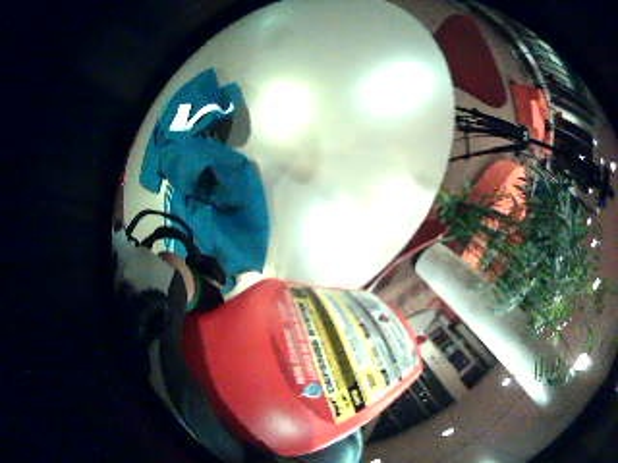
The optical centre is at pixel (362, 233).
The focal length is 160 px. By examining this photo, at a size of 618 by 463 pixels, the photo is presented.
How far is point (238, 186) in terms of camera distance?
182 mm

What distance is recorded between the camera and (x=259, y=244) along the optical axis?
24.0cm

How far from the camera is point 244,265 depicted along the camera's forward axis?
0.795ft
